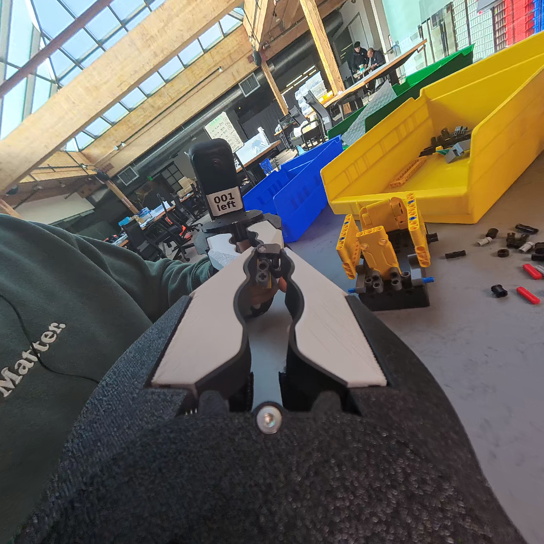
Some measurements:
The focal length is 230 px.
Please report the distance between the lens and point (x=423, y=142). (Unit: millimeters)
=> approximately 445 mm
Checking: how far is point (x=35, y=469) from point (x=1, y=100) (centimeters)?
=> approximately 658.9 cm
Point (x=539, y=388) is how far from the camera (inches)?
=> approximately 5.2 in
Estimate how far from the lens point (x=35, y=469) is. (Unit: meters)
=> approximately 0.159 m
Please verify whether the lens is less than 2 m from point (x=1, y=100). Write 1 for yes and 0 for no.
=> 0
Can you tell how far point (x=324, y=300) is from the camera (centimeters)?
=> approximately 9.2 cm
